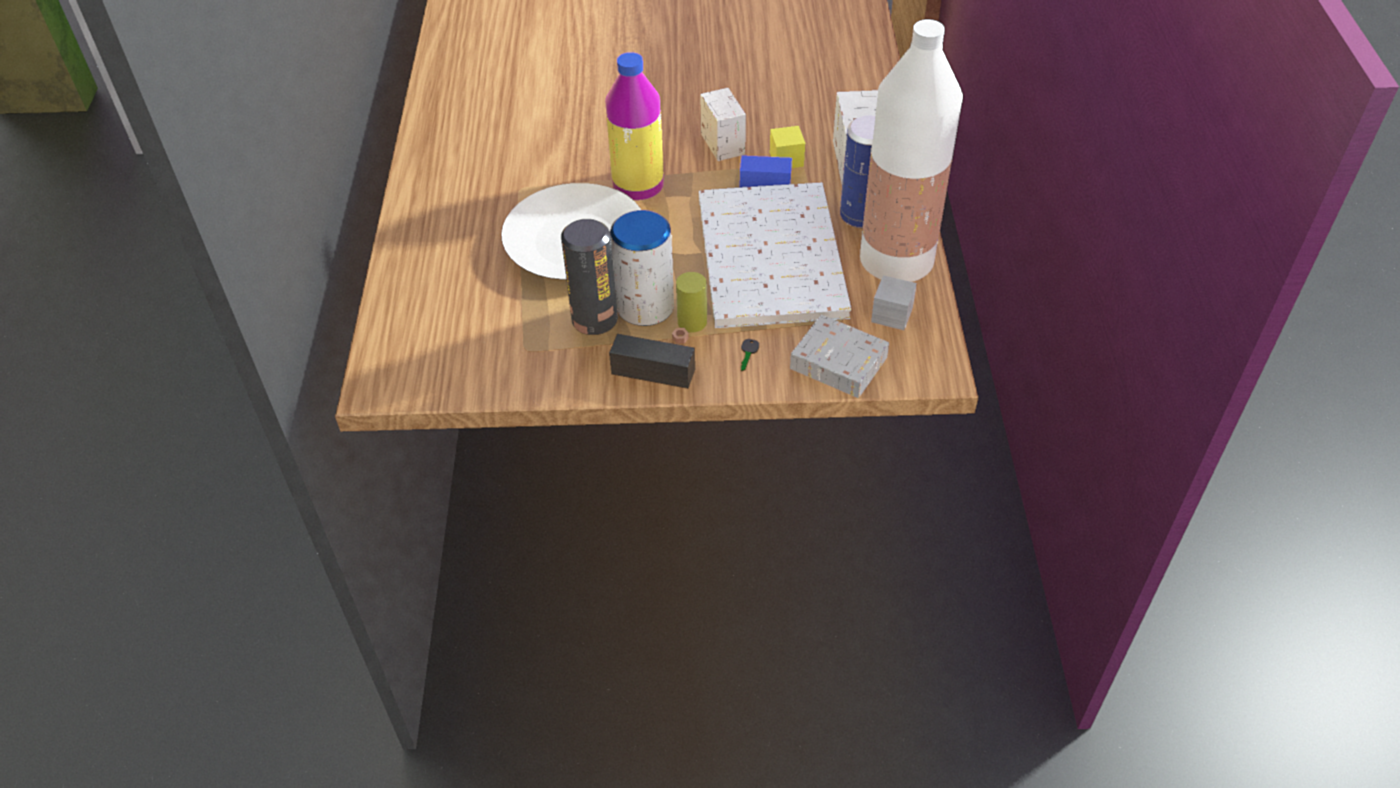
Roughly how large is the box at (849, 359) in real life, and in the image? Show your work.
Real span: about 8.8 cm
Endpoints: (802, 339), (876, 371)
Apparent span = sqrt((876 - 802)^2 + (371 - 339)^2) = 81 px
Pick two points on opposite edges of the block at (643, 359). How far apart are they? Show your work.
Real span: about 9.5 cm
Endpoints: (609, 353), (694, 368)
Apparent span = sqrt((694 - 609)^2 + (368 - 353)^2) = 86 px
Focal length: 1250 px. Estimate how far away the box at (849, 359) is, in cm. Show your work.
Depth = focal length * real span / apparent span = 1250 * 8.8 / 81 = 135.8 cm
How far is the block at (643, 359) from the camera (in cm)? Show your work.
Depth = focal length * real span / apparent span = 1250 * 9.5 / 86 = 138.1 cm
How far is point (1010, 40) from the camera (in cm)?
220.1
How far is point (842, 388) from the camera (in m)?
1.34
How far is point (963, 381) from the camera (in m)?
1.36
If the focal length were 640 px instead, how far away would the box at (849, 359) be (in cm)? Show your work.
Depth = focal length * real span / apparent span = 640 * 8.8 / 81 = 69.5 cm
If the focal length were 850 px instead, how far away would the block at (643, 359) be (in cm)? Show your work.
Depth = focal length * real span / apparent span = 850 * 9.5 / 86 = 93.9 cm
